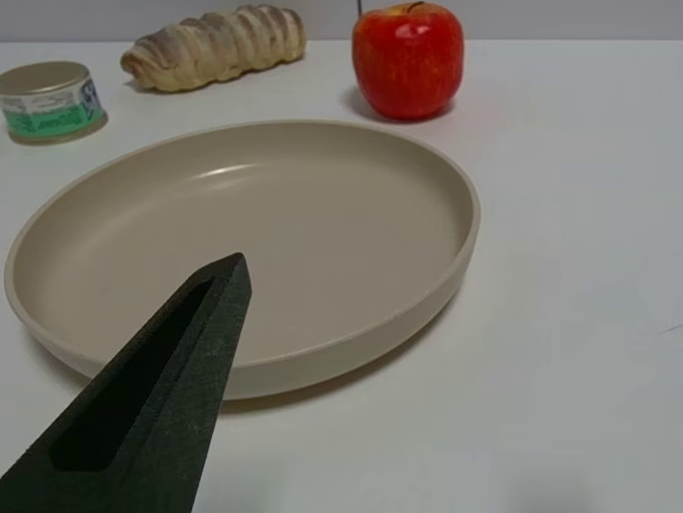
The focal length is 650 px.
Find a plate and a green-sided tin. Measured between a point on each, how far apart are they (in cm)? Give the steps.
Plate: pixel (346, 208), depth ≈ 36.6 cm
Green-sided tin: pixel (47, 95), depth ≈ 44.1 cm
Gap in the image plane ≈ 23.2 cm
Depth gap = 44.1 − 36.6 = 7.5 cm
Straight-line distance = √(gap in the image plane² + depth gap²) = √(23.2² + 7.5²) = 24.4 cm
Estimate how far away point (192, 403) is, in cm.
9.8
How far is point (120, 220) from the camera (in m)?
0.35
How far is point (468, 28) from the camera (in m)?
0.62
